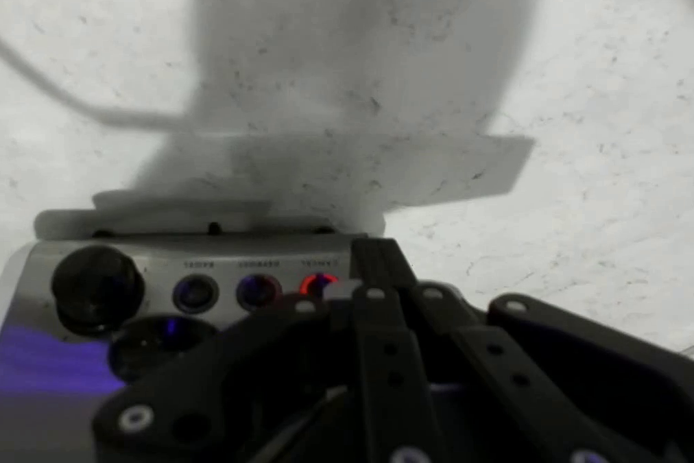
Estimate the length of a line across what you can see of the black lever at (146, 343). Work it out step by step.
Actual size ≈ 2.9 cm
Opposite edges: (109, 365), (190, 318)
Size in pixels = √((190 - 109)² + (365 - 318)²) = 94 px
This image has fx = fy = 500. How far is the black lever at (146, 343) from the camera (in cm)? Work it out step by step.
Depth = focal length × actual size / size in pixels = 500 × 2.9 / 94 = 15.4 cm
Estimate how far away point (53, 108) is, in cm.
17.4
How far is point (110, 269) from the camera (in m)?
0.165
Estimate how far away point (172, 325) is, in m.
0.169
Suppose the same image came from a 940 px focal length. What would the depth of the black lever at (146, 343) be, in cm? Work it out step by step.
Depth = focal length × actual size / size in pixels = 940 × 2.9 / 94 = 29.0 cm
